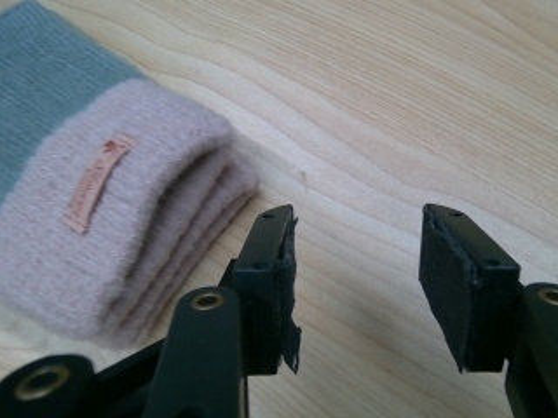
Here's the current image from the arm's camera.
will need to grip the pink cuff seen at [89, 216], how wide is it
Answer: 7.9cm
